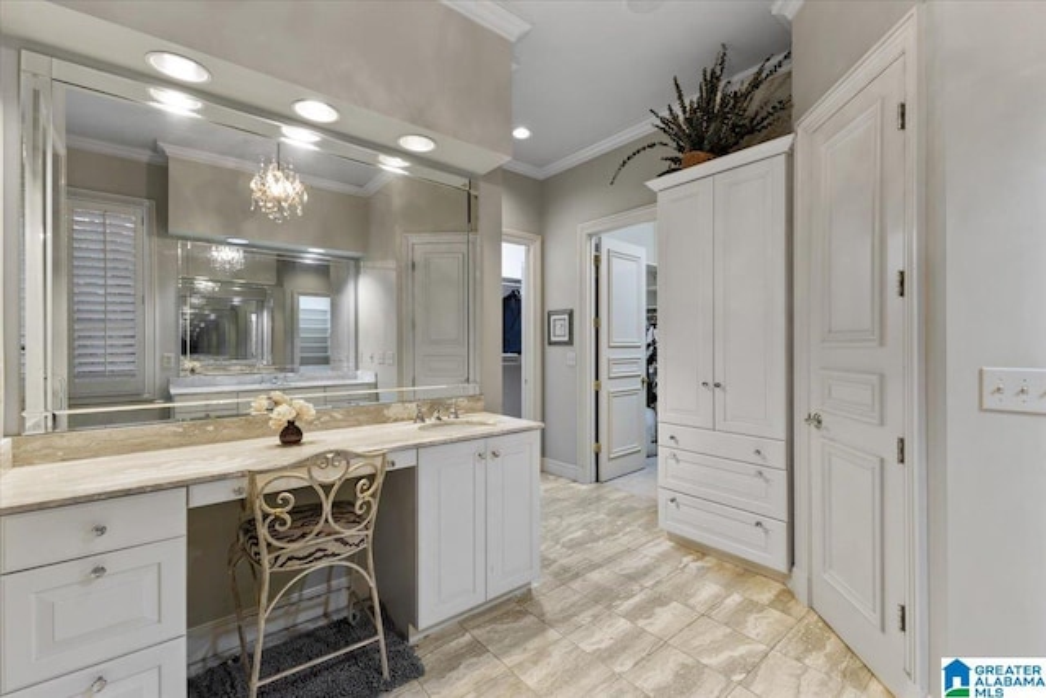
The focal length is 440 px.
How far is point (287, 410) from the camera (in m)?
1.777
